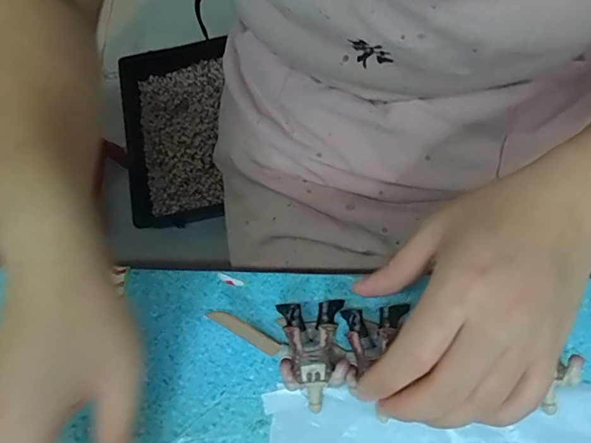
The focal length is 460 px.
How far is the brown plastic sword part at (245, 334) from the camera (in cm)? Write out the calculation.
Edge pixels: (212, 311), (279, 352)
True span ~ 4.6 cm
Span in the image = sqrt((279 - 212)**2 + (352 - 311)**2) = 79 px
Depth = focal length * true span / span in the image = 460 * 4.6 / 79 = 26.8 cm
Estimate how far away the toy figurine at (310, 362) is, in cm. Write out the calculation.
Edge pixels: (300, 304), (308, 406)
True span ~ 5.8 cm
Span in the image = sqrt((308 - 300)**2 + (406 - 304)**2) = 102 px
Depth = focal length * true span / span in the image = 460 * 5.8 / 102 = 26.2 cm
